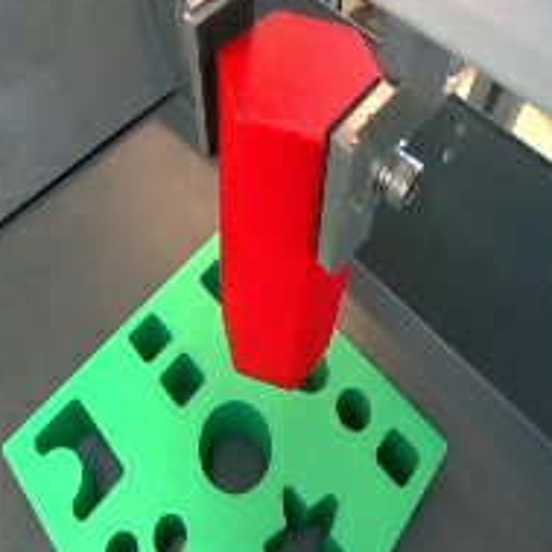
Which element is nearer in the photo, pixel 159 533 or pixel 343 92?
pixel 343 92

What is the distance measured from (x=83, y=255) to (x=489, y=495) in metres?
0.401

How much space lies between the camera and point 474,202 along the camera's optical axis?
358 mm

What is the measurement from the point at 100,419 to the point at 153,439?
4.1 cm

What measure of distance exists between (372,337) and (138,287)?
0.739 ft

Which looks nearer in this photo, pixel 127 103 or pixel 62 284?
pixel 62 284

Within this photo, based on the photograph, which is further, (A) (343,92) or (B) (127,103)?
(B) (127,103)

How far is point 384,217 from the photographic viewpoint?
16.74 inches

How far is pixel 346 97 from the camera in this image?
0.421 ft

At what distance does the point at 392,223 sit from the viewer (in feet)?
1.381

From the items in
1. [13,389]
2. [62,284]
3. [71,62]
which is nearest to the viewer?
[13,389]

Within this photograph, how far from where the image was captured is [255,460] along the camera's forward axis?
14.32 inches

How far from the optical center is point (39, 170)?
47.1 centimetres

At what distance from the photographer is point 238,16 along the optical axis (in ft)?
0.457

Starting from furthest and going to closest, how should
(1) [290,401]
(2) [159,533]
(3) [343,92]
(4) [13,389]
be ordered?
(4) [13,389] > (1) [290,401] > (2) [159,533] > (3) [343,92]

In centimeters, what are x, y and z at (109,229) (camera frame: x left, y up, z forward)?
(17.3, 3.6, 46.3)

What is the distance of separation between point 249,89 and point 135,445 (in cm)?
24.5

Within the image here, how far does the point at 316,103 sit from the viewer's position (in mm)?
127

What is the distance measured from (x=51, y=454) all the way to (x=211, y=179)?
0.277 m

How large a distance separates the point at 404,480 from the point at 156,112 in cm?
41.2

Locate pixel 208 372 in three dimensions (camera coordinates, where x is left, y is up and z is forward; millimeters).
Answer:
(52, -55, 346)

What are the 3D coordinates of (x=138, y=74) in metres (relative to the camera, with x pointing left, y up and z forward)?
(0.163, 0.179, 0.531)

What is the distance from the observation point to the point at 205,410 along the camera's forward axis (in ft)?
1.088
